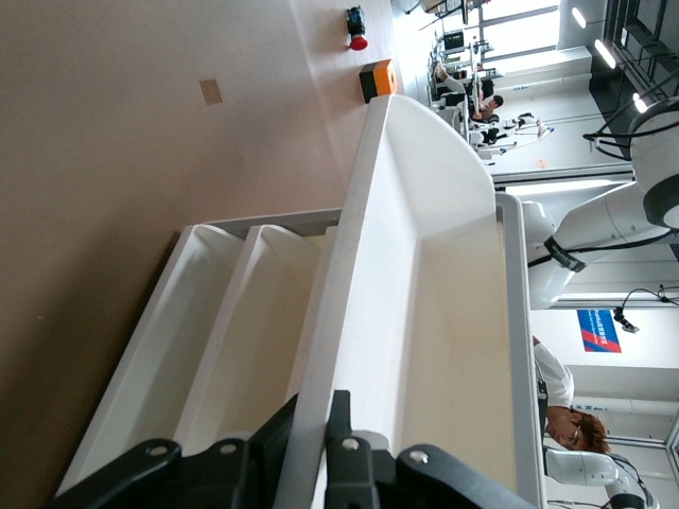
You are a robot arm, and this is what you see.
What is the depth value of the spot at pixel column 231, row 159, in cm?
about 45.3 centimetres
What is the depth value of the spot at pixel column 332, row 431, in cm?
about 13.0 centimetres
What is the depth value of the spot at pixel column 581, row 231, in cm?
about 70.6 centimetres
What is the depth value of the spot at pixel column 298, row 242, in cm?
about 34.1 centimetres
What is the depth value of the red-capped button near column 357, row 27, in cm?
about 84.5 centimetres
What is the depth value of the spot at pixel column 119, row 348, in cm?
about 30.8 centimetres
